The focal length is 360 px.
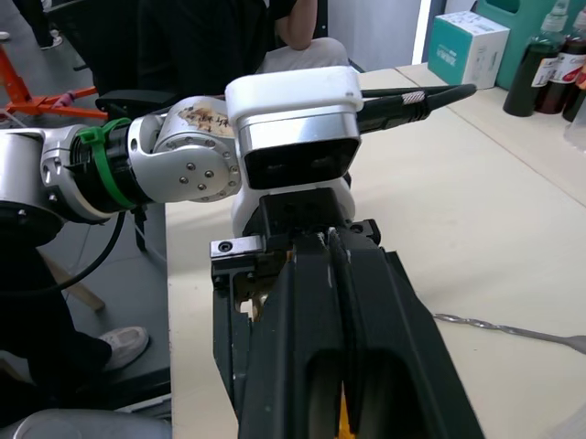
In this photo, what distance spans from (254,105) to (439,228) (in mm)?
271

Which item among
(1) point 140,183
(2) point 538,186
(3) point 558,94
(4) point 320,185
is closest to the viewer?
(4) point 320,185

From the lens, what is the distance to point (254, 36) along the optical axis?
3.218 feet

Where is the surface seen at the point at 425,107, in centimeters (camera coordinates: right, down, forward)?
(4.8, -4.0, 13.3)

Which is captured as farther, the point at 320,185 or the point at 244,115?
the point at 320,185

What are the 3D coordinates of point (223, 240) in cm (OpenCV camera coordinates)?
(-2.6, 1.0, 13.6)

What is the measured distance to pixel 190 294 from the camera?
0.291 meters

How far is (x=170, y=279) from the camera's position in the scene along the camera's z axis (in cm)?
29.9

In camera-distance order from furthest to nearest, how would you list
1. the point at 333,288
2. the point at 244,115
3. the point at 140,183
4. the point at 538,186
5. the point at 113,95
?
the point at 113,95 > the point at 538,186 > the point at 140,183 > the point at 244,115 > the point at 333,288

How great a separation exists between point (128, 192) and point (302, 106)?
0.148 meters

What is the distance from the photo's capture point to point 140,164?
20.5 centimetres

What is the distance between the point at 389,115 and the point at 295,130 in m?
0.043

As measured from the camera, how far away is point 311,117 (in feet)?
0.367

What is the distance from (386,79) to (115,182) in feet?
1.629

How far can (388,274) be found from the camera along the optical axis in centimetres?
7.1

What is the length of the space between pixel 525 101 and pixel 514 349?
0.355 metres

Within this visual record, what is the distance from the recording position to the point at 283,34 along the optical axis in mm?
1076

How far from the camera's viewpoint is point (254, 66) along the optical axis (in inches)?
40.46

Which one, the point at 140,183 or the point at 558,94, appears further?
the point at 558,94

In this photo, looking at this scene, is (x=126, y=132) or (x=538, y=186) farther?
(x=538, y=186)

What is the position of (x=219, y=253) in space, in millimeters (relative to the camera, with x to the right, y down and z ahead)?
(-27, 14, 131)

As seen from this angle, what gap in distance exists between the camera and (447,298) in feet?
0.912

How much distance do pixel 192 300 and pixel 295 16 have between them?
38.45 inches
